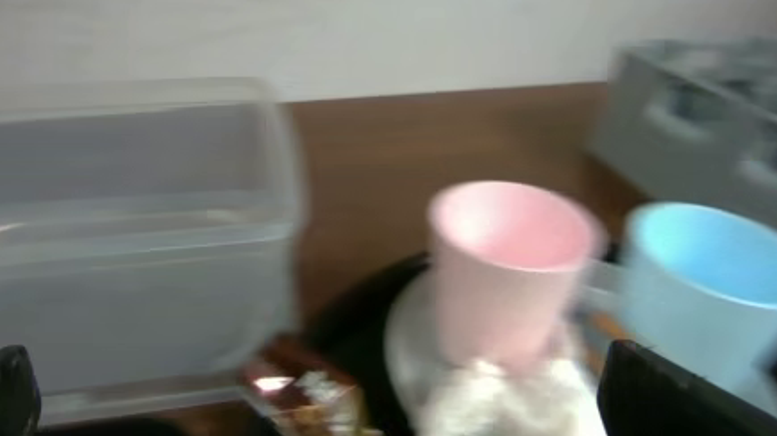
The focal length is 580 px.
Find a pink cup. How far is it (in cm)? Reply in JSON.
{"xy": [518, 238], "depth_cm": 31.8}
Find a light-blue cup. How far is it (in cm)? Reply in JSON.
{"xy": [681, 310], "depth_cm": 26.0}
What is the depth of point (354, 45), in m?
0.63
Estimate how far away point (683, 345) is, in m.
0.27
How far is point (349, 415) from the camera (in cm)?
24.8
